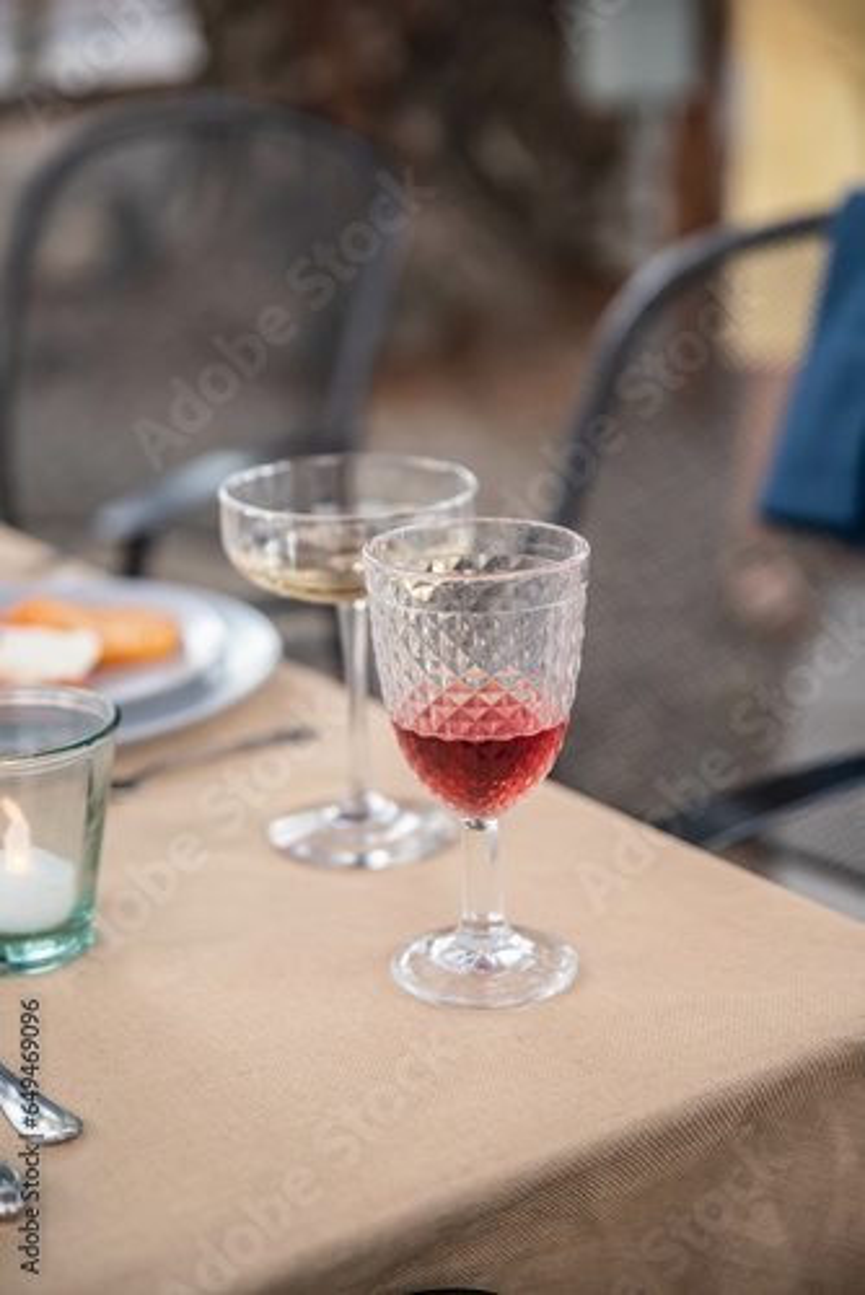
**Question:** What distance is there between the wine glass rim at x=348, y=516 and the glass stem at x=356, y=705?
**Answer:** 0.087 metres.

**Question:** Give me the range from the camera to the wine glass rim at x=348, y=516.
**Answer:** 1.024 metres.

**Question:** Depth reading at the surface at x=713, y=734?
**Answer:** 1.541 metres.

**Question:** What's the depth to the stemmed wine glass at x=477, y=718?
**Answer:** 0.907 metres.

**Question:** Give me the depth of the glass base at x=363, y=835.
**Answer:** 1.049 metres.

